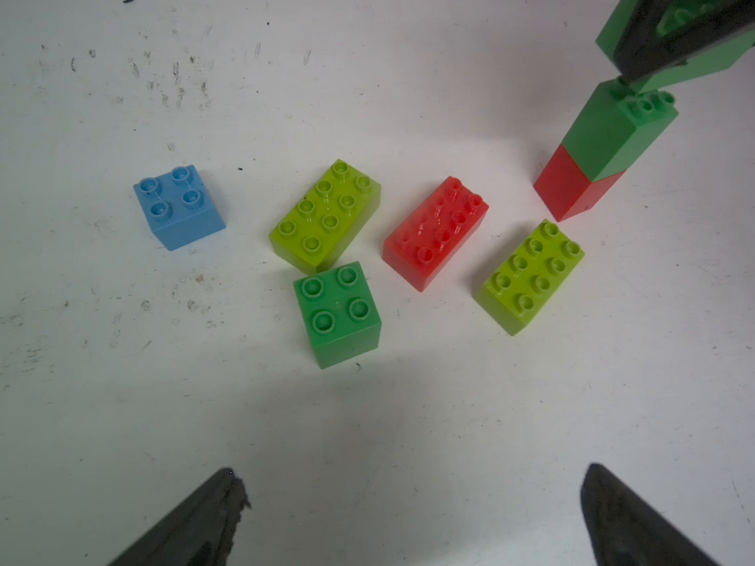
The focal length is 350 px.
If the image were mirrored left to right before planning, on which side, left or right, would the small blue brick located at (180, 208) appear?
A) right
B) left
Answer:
A) right
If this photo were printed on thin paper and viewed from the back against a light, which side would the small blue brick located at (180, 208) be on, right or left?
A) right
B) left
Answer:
A) right
